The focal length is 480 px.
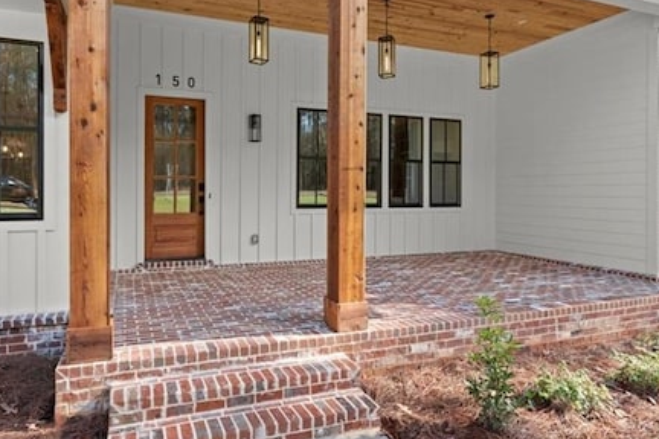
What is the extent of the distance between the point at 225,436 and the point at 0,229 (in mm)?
2538

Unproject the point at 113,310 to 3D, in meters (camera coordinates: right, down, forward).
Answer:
(-1.73, 0.73, 3.76)

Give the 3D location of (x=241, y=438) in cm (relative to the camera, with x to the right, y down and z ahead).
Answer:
(-47, 114, 256)

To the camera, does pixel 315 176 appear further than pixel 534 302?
Yes

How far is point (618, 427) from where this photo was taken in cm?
316

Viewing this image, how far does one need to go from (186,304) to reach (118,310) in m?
0.56

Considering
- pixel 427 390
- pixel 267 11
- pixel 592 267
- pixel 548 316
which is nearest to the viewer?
pixel 427 390

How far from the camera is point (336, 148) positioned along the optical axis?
338 cm

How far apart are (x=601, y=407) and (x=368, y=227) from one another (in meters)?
4.14

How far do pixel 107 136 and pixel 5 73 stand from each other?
1.82m

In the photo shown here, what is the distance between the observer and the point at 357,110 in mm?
3388

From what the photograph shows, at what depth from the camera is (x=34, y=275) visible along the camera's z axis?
12.2 feet

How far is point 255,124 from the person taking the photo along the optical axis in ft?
20.1

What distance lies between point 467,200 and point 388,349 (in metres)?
4.89

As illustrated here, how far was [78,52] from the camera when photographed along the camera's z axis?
2.51 meters

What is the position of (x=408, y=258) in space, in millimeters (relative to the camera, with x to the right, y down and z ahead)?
(1100, 548, 7171)

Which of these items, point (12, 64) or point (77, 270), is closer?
point (77, 270)

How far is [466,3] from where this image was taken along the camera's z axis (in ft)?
18.1

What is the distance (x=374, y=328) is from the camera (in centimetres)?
360

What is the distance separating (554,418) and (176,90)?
492 cm

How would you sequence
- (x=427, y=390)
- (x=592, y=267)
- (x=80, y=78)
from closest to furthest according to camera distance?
(x=80, y=78)
(x=427, y=390)
(x=592, y=267)

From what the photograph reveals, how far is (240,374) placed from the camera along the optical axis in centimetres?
292

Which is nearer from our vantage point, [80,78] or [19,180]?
[80,78]
